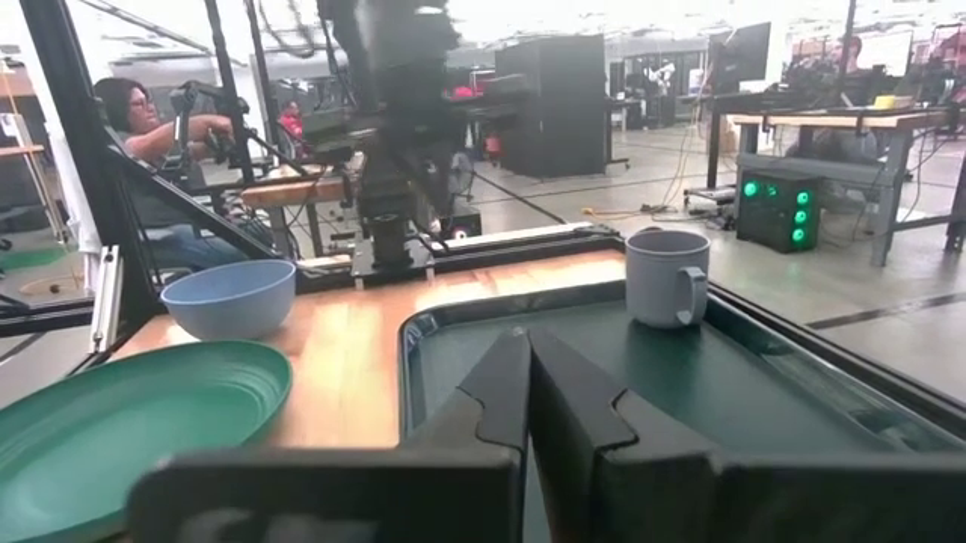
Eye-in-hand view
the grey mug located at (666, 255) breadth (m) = 0.082
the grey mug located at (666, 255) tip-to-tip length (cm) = 11.6
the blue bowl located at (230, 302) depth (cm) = 53.3
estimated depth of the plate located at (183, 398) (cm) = 46.5
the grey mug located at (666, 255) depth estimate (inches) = 20.1
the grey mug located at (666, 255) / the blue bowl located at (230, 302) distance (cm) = 47.6
